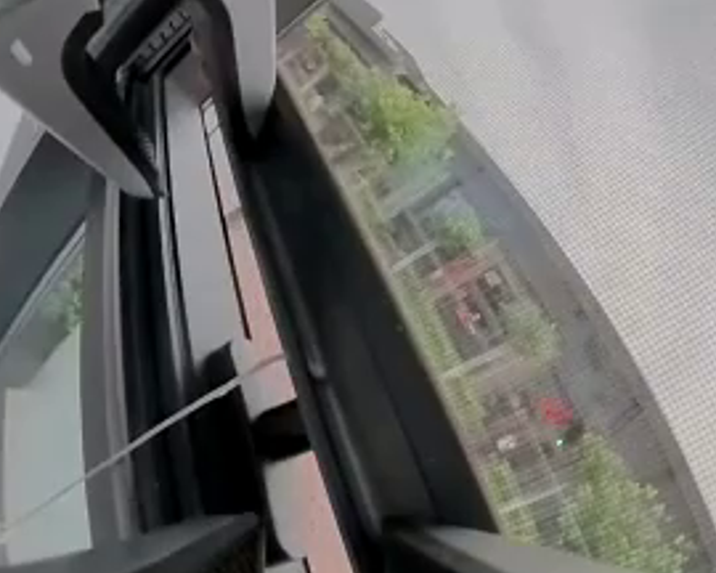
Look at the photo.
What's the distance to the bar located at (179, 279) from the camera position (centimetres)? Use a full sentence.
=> Seen from the camera, the bar located at (179, 279) lies at a depth of 23.6 centimetres.
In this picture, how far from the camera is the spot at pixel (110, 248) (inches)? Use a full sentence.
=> From the viewpoint of this photo, the spot at pixel (110, 248) is 9.6 inches away.
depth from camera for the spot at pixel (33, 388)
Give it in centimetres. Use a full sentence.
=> The camera sees the spot at pixel (33, 388) at a depth of 68.8 centimetres.
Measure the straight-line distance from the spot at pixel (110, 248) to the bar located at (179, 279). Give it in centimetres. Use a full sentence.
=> Taking depth into account, the spot at pixel (110, 248) and the bar located at (179, 279) are 6.1 centimetres apart.
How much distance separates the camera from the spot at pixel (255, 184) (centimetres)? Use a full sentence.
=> The spot at pixel (255, 184) sits 14.3 centimetres from the camera.
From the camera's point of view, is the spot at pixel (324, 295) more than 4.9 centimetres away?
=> yes
